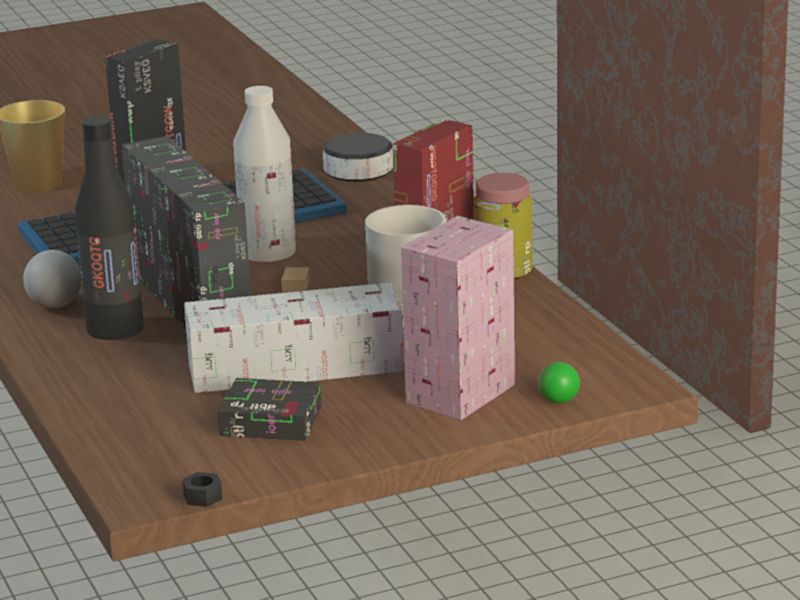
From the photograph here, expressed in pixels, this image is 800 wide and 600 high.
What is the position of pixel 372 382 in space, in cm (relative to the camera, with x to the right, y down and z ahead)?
(-2.7, 8.2, 226.0)

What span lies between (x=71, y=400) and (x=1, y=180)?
627mm

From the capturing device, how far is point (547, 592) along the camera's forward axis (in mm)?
3407

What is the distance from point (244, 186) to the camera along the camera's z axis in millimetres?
2514

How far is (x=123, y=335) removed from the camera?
2.369m

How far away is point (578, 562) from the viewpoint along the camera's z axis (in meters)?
3.482

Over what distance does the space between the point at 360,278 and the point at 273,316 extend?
0.264 meters

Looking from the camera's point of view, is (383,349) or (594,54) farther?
(594,54)

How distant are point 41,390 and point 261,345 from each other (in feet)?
0.742

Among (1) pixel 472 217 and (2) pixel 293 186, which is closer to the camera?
(1) pixel 472 217

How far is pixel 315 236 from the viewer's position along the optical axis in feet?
8.546

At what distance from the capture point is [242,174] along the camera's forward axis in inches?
98.79

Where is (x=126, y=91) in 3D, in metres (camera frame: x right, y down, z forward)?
(-0.321, -0.245, 2.680)

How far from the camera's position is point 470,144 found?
2.462 meters

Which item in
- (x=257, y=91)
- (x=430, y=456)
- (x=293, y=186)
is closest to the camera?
(x=430, y=456)

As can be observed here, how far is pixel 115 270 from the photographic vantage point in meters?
2.337

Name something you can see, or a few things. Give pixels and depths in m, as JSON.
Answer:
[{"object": "box", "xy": [145, 95], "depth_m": 2.703}, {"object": "bottle", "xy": [107, 240], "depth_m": 2.322}]

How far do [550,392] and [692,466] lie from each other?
5.274ft
